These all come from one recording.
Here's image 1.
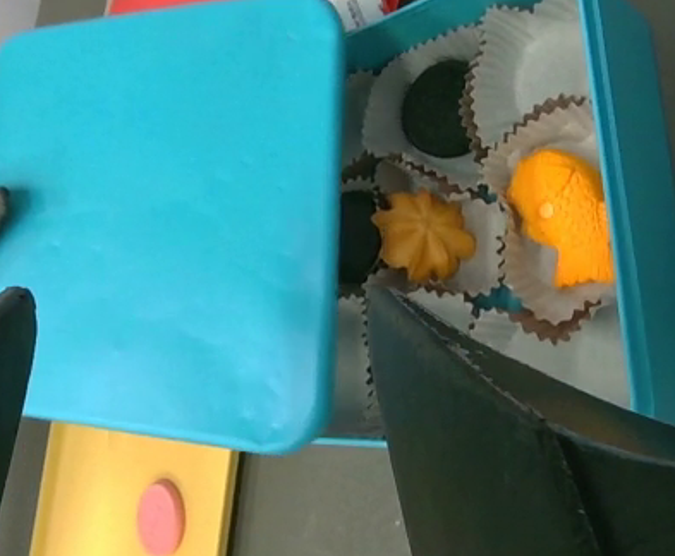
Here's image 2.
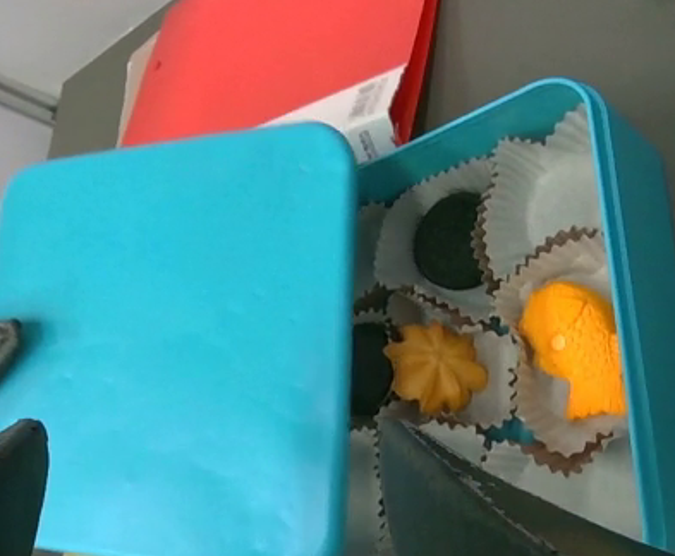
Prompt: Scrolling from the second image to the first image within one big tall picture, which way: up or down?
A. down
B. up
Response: A

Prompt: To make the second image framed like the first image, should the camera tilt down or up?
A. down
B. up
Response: A

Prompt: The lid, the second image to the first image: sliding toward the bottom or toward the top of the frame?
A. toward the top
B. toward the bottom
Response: A

